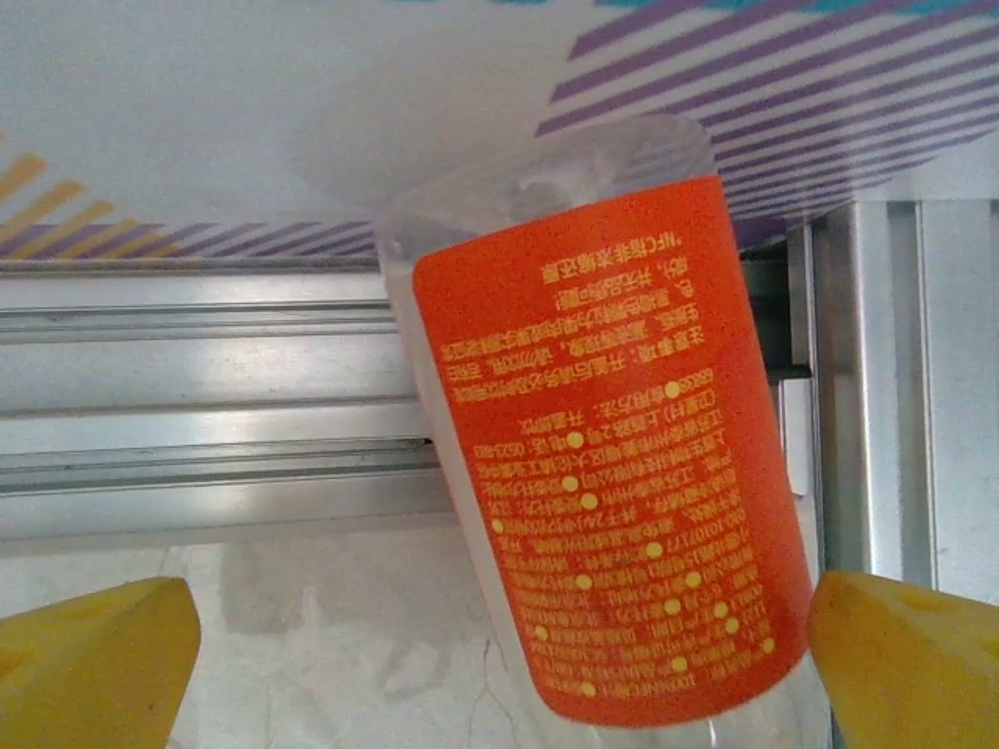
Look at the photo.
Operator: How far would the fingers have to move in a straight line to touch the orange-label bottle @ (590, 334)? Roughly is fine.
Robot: 4 cm
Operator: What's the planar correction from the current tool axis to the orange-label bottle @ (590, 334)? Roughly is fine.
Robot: right by 1 cm, up by 4 cm
